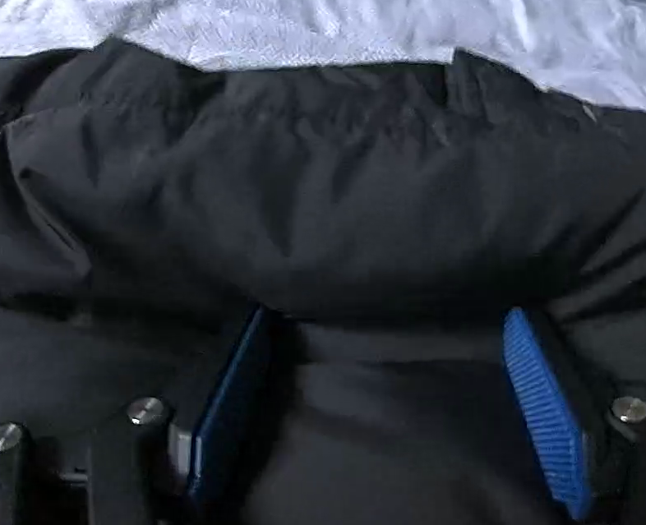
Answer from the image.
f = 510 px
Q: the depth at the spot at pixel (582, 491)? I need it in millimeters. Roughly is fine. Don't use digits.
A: Sixty-five millimetres.
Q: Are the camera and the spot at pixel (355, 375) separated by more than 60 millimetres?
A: Yes.
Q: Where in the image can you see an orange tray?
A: Not in this picture.
